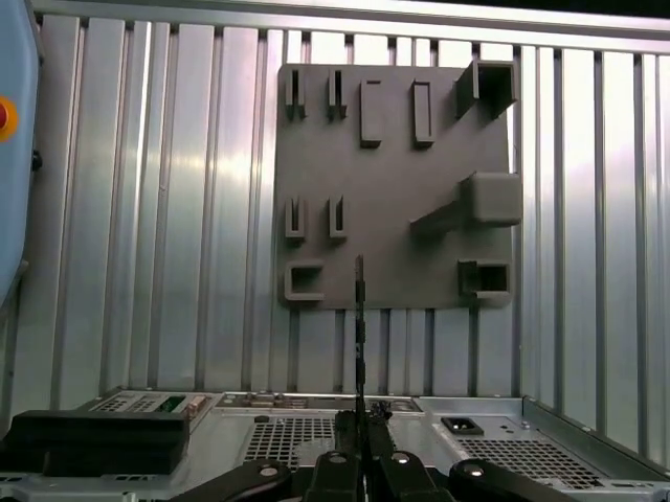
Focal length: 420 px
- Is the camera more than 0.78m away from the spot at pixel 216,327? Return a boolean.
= false
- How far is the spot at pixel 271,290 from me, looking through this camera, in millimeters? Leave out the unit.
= 359
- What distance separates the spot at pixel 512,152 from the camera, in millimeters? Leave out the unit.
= 378
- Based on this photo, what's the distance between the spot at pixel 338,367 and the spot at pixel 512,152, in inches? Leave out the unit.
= 9.9
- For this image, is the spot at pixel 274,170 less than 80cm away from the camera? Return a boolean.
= true
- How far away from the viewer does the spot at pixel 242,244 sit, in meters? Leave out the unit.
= 0.359
